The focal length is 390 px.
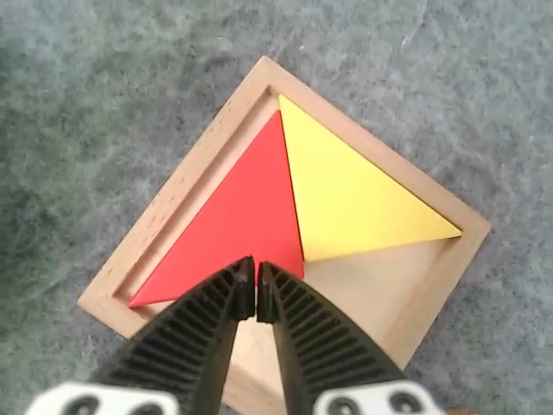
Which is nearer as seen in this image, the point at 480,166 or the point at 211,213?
the point at 211,213

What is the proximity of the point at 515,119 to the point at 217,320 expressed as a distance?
0.535ft

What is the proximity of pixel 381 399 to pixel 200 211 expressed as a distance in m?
0.098

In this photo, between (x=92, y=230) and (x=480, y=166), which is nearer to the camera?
(x=92, y=230)

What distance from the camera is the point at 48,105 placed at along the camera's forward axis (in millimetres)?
159

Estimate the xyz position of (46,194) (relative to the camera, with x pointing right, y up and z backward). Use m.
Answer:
(-0.090, 0.004, -0.156)

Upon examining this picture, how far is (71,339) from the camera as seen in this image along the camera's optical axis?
153 mm

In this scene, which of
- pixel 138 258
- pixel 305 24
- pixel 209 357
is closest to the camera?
pixel 209 357

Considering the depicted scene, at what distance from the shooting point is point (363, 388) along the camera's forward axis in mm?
77

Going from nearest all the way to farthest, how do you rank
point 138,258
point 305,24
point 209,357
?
point 209,357
point 138,258
point 305,24

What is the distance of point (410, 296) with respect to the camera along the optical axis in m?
0.168

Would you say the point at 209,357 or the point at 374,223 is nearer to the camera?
the point at 209,357

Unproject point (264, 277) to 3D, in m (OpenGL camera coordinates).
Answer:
(-0.002, -0.023, -0.120)

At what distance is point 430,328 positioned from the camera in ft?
0.561

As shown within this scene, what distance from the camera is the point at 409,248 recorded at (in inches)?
6.69

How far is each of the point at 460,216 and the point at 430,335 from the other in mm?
53

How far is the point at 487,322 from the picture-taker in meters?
0.174

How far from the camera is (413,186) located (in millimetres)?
166

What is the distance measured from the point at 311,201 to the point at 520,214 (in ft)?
0.324

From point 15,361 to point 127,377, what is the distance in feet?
0.329

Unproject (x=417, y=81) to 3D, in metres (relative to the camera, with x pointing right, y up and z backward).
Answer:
(0.065, 0.055, -0.177)

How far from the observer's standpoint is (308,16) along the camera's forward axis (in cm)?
17.4

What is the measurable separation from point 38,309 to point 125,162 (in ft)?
0.215
